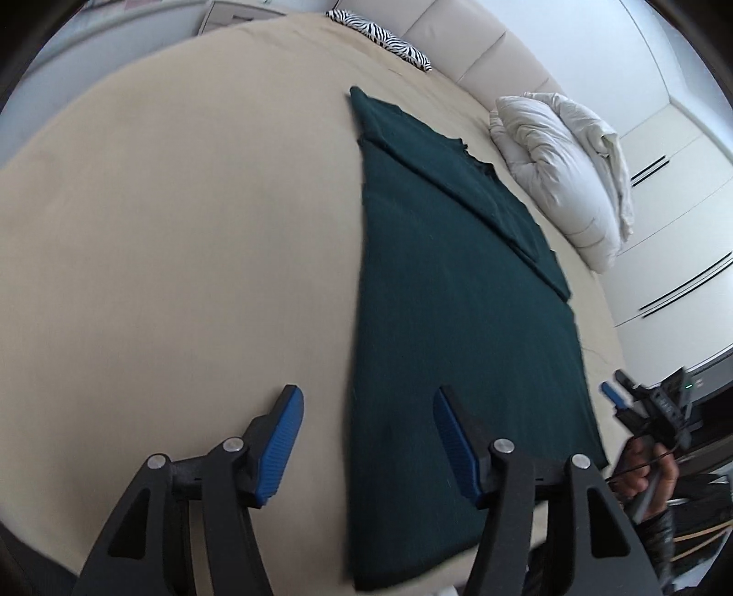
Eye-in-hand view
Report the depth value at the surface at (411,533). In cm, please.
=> About 11.0 centimeters.
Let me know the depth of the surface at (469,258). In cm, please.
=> Maybe 25.0 centimeters.
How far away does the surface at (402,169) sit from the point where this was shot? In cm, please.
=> Roughly 24.5 centimeters from the viewpoint.
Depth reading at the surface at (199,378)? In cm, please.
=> The surface at (199,378) sits about 9.9 centimeters away.
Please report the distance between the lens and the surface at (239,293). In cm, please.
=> 12.3 centimeters or so.
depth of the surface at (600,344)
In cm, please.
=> That's 54.6 centimeters.
